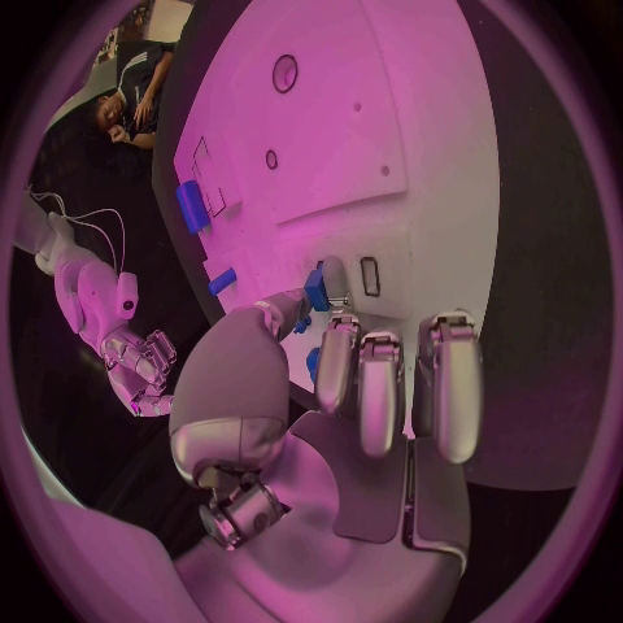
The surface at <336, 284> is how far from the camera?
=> 12.7 centimeters.
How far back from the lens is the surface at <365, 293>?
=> 13.0 centimeters.
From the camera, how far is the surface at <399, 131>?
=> 6.8 centimeters.
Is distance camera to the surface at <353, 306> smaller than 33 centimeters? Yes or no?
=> Yes.
